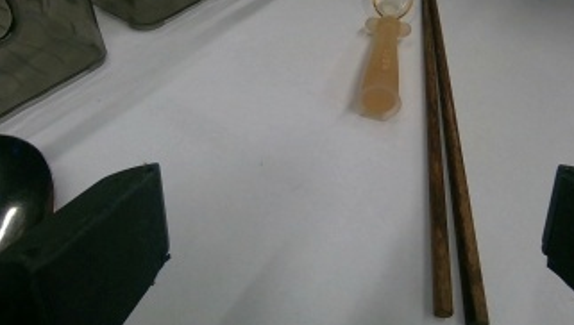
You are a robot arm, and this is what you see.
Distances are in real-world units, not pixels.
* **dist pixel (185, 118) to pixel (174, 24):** 2.9 in
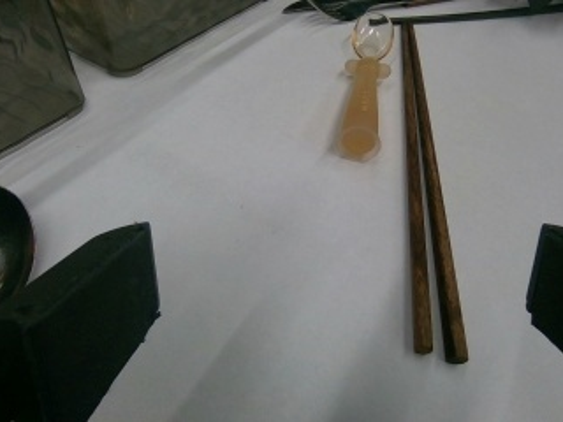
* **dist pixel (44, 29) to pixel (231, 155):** 3.5 in
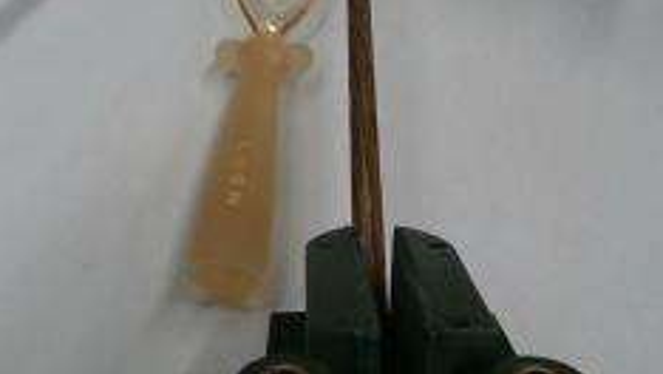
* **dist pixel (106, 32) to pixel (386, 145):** 3.6 in
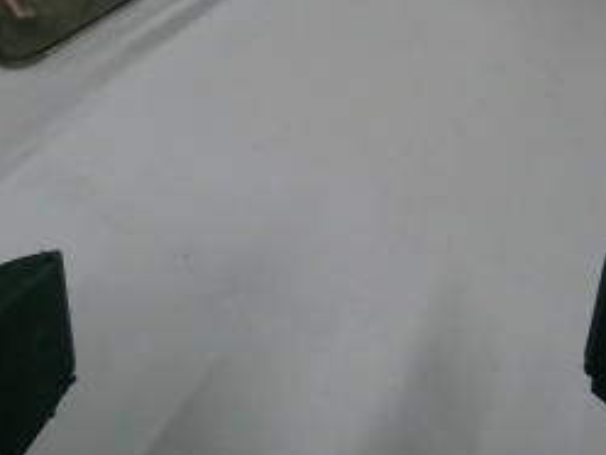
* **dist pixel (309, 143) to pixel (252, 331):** 3.1 in
